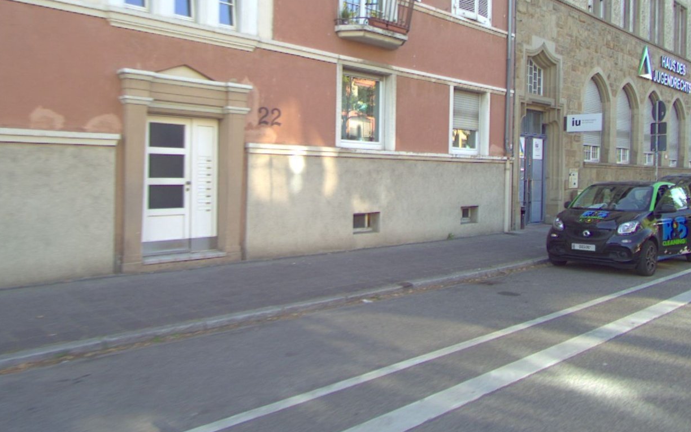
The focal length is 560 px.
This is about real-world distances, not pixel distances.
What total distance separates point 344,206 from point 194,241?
3.13 m

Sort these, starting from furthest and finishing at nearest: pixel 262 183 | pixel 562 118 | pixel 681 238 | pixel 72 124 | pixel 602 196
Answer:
pixel 562 118, pixel 602 196, pixel 681 238, pixel 262 183, pixel 72 124

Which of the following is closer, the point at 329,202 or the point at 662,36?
the point at 329,202

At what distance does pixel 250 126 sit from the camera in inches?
358

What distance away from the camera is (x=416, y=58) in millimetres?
12042

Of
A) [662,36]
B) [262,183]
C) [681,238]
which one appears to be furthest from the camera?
[662,36]

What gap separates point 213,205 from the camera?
895cm

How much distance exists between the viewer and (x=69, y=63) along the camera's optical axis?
7014mm

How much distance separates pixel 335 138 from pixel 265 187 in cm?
187

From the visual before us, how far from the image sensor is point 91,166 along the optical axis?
728cm

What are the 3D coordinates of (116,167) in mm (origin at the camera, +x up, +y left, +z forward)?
(647, 3192, 7547)

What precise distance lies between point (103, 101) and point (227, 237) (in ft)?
9.17

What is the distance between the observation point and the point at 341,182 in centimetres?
1062

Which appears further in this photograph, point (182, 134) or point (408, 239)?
point (408, 239)

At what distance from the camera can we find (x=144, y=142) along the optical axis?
7.69 m

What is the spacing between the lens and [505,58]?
47.6 feet

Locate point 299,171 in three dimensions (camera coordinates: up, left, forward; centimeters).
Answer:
(76, 83, 987)

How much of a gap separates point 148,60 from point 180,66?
0.57m

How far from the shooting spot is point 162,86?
308 inches

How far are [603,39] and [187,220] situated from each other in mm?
15770

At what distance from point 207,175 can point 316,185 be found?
2172 millimetres

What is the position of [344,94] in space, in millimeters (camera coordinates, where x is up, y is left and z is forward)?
(2423, 16, 11474)

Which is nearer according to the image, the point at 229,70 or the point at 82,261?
the point at 82,261
